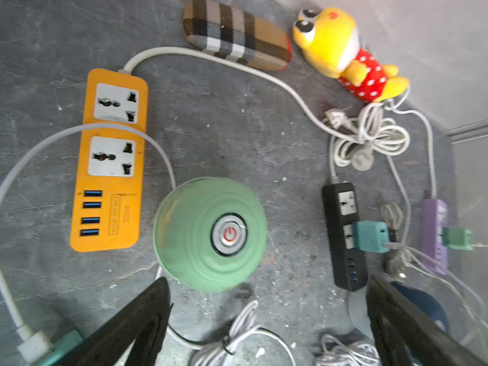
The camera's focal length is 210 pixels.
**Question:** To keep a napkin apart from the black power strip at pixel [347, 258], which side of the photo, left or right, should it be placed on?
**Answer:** Left

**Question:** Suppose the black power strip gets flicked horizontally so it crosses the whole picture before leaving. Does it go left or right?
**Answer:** Left

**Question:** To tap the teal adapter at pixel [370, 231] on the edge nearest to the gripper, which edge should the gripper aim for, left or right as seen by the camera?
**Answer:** Left

